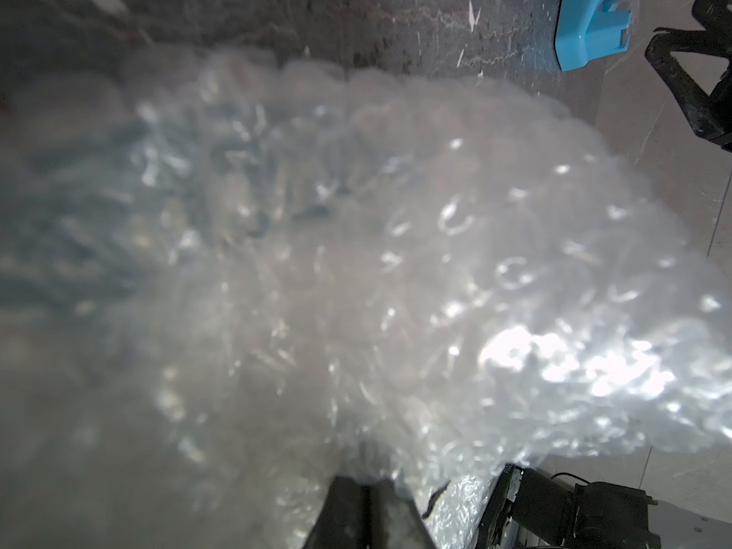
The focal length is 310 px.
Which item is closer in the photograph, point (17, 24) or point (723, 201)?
point (17, 24)

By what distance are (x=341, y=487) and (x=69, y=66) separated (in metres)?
0.087

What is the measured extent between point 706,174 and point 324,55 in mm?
729

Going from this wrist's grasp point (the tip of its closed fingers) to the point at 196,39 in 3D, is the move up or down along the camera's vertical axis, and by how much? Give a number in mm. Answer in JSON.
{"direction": "up", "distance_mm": 90}

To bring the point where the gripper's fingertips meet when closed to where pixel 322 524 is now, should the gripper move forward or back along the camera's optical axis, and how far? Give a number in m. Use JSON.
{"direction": "back", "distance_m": 0.036}

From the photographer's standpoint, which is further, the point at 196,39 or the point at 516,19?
the point at 516,19

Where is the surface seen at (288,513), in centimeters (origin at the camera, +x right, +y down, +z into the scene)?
(-2.1, 6.1, 8.5)

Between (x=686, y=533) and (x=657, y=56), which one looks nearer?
(x=657, y=56)

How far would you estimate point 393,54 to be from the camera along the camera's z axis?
0.303 feet

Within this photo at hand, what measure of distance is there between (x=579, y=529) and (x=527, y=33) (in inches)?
17.49

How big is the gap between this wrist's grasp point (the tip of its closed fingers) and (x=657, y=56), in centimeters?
30.6

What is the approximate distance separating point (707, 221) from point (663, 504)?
0.457 m

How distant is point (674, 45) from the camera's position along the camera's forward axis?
0.208 m

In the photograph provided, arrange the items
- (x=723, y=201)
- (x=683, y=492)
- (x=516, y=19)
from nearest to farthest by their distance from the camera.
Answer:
1. (x=516, y=19)
2. (x=723, y=201)
3. (x=683, y=492)

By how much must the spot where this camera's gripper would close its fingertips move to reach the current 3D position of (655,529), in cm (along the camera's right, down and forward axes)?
(28.0, 18.3, 20.4)

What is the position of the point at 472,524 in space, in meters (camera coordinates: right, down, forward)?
(0.101, 0.221, 0.296)

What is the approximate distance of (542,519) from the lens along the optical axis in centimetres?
36.5

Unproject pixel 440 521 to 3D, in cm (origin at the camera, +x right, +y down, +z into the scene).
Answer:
(5.1, 15.7, 21.2)

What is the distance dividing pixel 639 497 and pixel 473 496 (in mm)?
210

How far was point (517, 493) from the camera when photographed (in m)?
0.389

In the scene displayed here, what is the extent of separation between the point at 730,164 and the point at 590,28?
0.503m

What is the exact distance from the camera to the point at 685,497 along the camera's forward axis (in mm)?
609

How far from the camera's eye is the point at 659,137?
527 millimetres

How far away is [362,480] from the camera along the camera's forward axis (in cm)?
7.2

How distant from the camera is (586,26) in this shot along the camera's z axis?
0.217m

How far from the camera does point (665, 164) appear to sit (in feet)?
1.738

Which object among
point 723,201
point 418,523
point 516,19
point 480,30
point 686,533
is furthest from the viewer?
point 723,201
